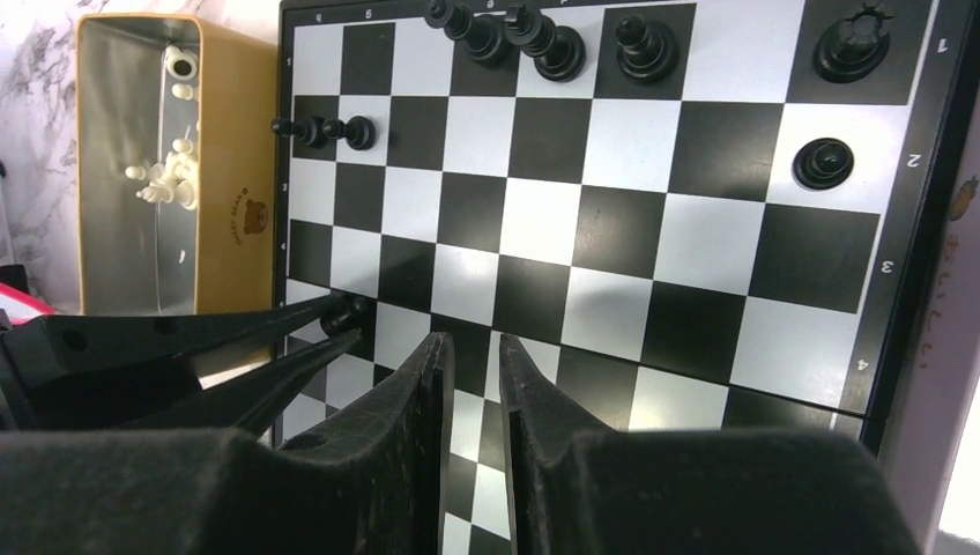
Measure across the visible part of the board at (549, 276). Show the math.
Actual span ≈ 27.6 cm
Endpoints: (276, 276), (914, 276)
Apparent span = 914 - 276 = 638 px
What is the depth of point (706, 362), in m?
0.18
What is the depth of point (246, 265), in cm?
28.0
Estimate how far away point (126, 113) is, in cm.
31.1
